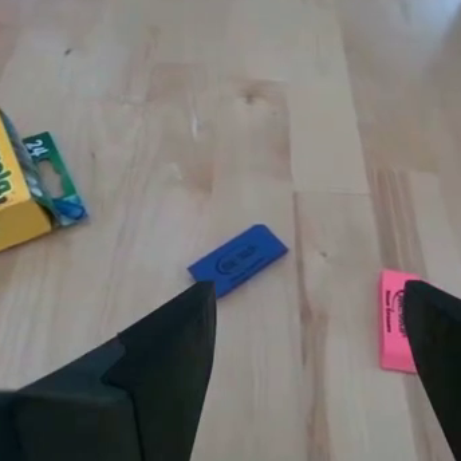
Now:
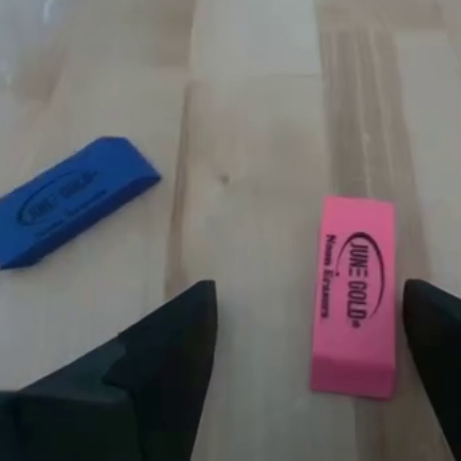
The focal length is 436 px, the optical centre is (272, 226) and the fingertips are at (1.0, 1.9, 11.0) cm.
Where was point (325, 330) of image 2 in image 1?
[389, 338]
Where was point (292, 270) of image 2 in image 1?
[367, 307]
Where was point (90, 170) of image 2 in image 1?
[252, 244]
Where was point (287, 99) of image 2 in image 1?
[352, 208]
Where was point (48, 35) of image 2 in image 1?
[200, 150]
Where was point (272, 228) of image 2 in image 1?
[353, 284]
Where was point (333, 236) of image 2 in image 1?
[388, 291]
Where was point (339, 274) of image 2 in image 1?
[394, 310]
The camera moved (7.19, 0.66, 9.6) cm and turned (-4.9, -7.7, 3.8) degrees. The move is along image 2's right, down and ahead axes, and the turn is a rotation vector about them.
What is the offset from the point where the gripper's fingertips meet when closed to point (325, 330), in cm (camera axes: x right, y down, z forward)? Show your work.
Match in image 1: (389, 338)
Lens distortion: small
Without the rotation = (389, 338) rotated by (4.9, 7.7, -3.8) degrees = (458, 293)
Parallax in x = 458 - 325 = 133 px
Pixels from centre = 458 - 272 = 186 px
Depth = (focal length * move right - pixels from centre * move ahead) / parallax = (436 * 7.19 - 186 * 9.6) / 133 = (3134.84 - 1785.6) / 133 = 1349.24 / 133 = 10.1 cm
Right of the camera = (x - centre x) * depth / focal length = (325 - 272) * 10.1 / 436 = 1.2 cm
Down from the camera = (y - centre y) * depth / focal length = (330 - 226) * 10.1 / 436 = 2.4 cm
From the fingertips = (right, down, depth) - fingertips = (1.2, 2.4, 10.1) - (1.0, 1.9, 11.0) = (0.2, 0.5, -0.9) cm
Would closing now pinch that exact spot? yes
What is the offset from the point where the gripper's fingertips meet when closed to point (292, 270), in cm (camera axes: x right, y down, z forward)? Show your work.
Match in image 1: (367, 307)
Lens distortion: small
Without the rotation = (367, 307) rotated by (4.9, 7.7, -3.8) degrees = (433, 263)
Parallax in x = 433 - 292 = 141 px
Pixels from centre = 433 - 272 = 161 px
Depth = (focal length * move right - pixels from centre * move ahead) / parallax = (436 * 7.19 - 161 * 9.6) / 141 = (3134.84 - 1545.6) / 141 = 1589.24 / 141 = 11.3 cm
Right of the camera = (x - centre x) * depth / focal length = (292 - 272) * 11.3 / 436 = 0.5 cm
Down from the camera = (y - centre y) * depth / focal length = (270 - 226) * 11.3 / 436 = 1.1 cm
From the fingertips = (right, down, depth) - fingertips = (0.5, 1.1, 11.3) - (1.0, 1.9, 11.0) = (-0.5, -0.8, 0.3) cm
Would closing now pinch that exact spot? yes
